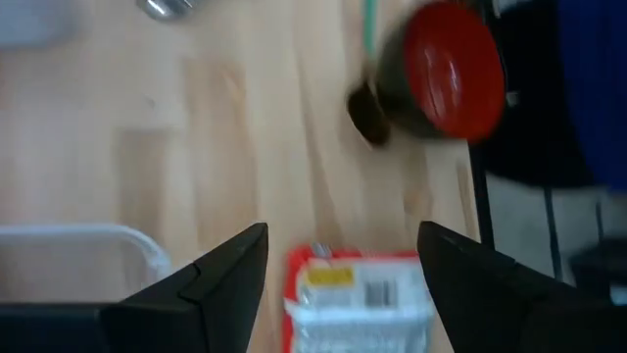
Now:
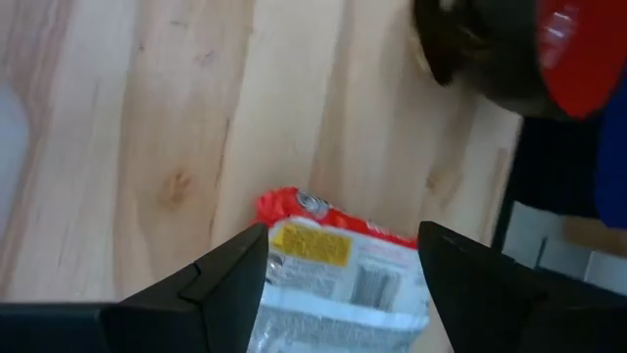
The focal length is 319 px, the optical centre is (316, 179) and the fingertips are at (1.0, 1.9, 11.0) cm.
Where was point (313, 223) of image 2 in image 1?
[324, 260]
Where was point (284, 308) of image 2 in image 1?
[322, 322]
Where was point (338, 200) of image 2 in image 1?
[338, 240]
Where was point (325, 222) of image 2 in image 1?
[332, 257]
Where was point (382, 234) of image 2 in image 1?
[374, 256]
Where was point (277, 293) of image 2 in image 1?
[314, 314]
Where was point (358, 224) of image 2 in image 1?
[354, 253]
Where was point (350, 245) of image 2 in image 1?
[353, 269]
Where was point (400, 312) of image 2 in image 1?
[406, 307]
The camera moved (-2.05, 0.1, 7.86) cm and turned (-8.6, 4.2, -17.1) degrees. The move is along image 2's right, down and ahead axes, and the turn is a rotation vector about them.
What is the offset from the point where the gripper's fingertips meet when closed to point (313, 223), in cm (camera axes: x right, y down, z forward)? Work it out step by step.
In image 1: (324, 260)
Lens distortion: small
Without the rotation = (324, 260) rotated by (8.6, -4.2, 17.1) degrees = (284, 207)
Shift in x = 284 - 313 = -29 px
Pixels from centre = 284 - 316 = -32 px
Depth = (focal length * move right - pixels from centre * move ahead) / shift = (319 * (-2.05) - (-32) * 7.86) / (-29) = (-653.95 - (-251.52)) / (-29) = -402.43 / (-29) = 13.9 cm
Right of the camera = (x - centre x) * depth / focal length = (313 - 316) * 13.9 / 319 = -0.1 cm
Down from the camera = (y - centre y) * depth / focal length = (223 - 179) * 13.9 / 319 = 1.9 cm
From the fingertips = (right, down, depth) - fingertips = (-0.1, 1.9, 13.9) - (1.0, 1.9, 11.0) = (-1.1, 0.0, 2.9) cm
Between the fingers? no
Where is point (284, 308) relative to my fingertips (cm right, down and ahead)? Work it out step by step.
In image 1: (322, 322)
Lens distortion: small
Without the rotation = (322, 322) rotated by (8.6, -4.2, 17.1) degrees = (266, 261)
Shift in y = 261 - 308 = -47 px
Pixels from centre = 261 - 179 = 82 px
Depth = (focal length * move down - pixels from centre * move ahead) / shift = (319 * 0.1 - 82 * 7.86) / (-47) = (31.9 - 644.52) / (-47) = -612.62 / (-47) = 13.0 cm
Right of the camera = (x - centre x) * depth / focal length = (284 - 316) * 13.0 / 319 = -1.3 cm
Down from the camera = (y - centre y) * depth / focal length = (308 - 179) * 13.0 / 319 = 5.3 cm
From the fingertips = (right, down, depth) - fingertips = (-1.3, 5.3, 13.0) - (1.0, 1.9, 11.0) = (-2.3, 3.4, 2.0) cm
Between the fingers? no
